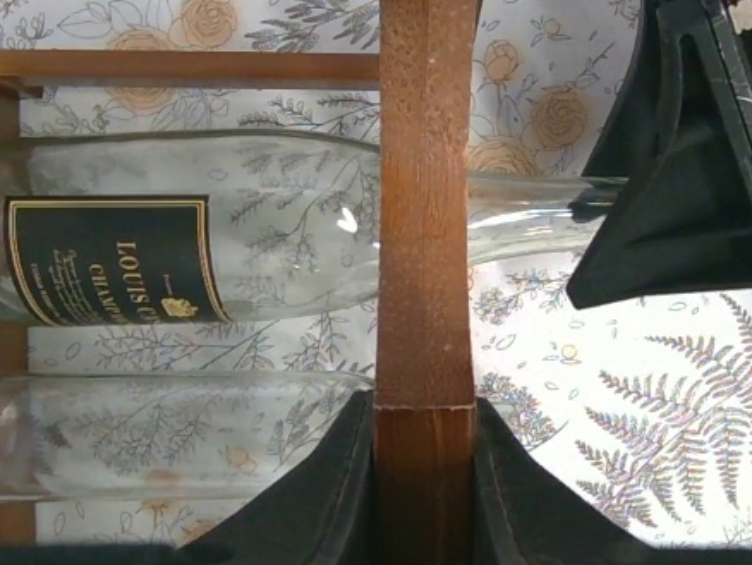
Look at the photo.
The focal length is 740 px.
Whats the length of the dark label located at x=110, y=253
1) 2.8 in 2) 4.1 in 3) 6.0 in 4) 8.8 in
1
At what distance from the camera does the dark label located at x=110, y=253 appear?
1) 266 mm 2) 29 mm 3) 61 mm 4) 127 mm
1
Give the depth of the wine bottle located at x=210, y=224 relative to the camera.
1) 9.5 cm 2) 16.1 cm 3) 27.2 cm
3
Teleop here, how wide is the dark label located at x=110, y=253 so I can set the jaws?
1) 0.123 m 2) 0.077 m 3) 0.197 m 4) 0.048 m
4
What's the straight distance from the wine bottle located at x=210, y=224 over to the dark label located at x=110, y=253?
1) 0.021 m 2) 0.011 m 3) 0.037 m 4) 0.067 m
3
